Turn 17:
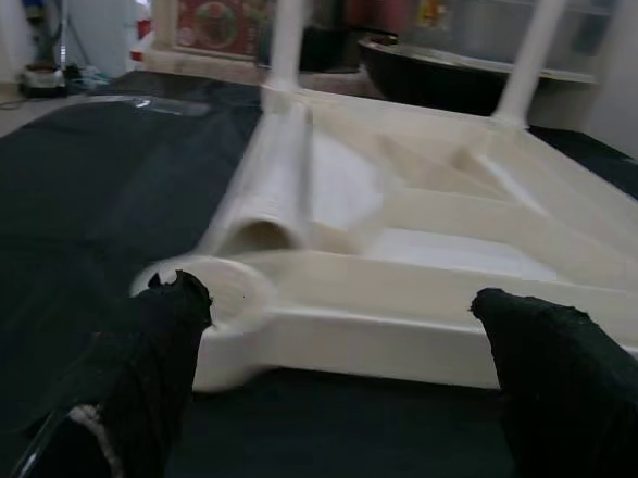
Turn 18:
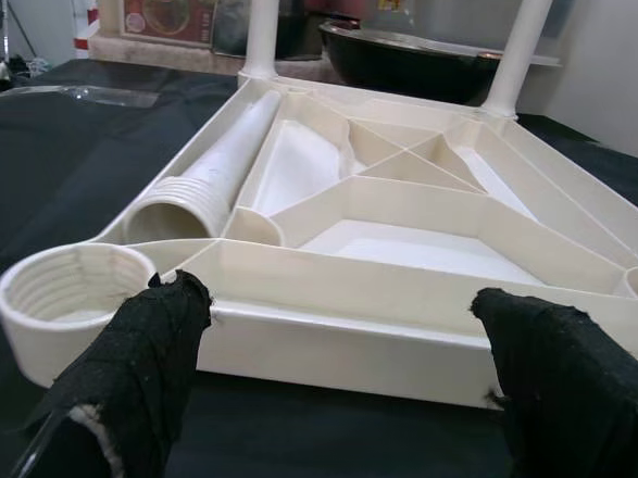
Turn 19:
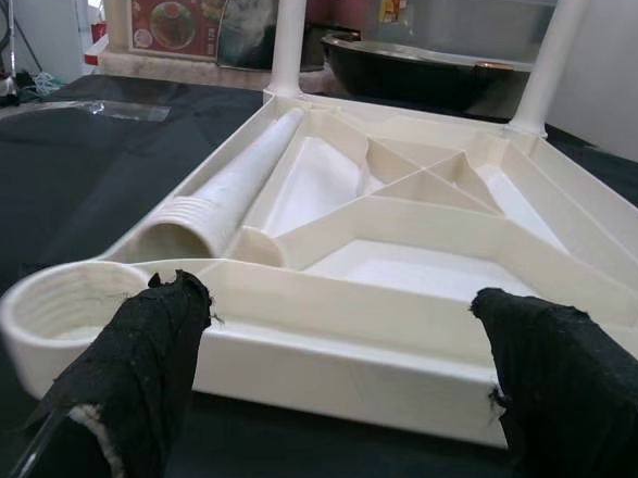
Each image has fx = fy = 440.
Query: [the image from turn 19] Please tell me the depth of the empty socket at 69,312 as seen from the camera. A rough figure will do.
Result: Around 6 inches.
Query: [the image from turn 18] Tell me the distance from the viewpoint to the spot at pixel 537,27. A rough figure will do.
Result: The depth is 20 inches.
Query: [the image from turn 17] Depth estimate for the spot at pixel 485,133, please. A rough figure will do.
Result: About 21 inches.
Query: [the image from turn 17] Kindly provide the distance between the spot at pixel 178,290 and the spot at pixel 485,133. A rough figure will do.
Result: 21 inches
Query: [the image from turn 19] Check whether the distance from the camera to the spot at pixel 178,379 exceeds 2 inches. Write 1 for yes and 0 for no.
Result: 1
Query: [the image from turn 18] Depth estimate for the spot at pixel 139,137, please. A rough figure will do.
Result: That's 16 inches.
